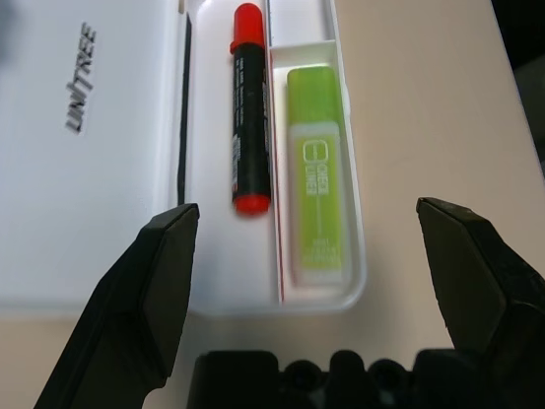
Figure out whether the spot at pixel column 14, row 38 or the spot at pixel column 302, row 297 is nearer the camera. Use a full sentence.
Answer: Between the spot at pixel column 14, row 38 and the spot at pixel column 302, row 297, the nearer to the camera turns out to be the spot at pixel column 14, row 38.
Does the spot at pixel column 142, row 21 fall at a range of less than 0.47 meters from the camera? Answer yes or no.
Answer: Yes.
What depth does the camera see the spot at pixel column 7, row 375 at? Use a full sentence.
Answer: From where the picture was taken, the spot at pixel column 7, row 375 is about 0.177 meters away.
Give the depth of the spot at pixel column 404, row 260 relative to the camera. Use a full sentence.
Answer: From the lens, the spot at pixel column 404, row 260 is about 0.177 meters away.
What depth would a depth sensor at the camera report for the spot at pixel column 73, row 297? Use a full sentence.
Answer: Relative to the camera, the spot at pixel column 73, row 297 sits at a depth of 0.138 meters.
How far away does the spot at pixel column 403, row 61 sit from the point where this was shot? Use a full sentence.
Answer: From the lens, the spot at pixel column 403, row 61 is about 0.214 meters away.
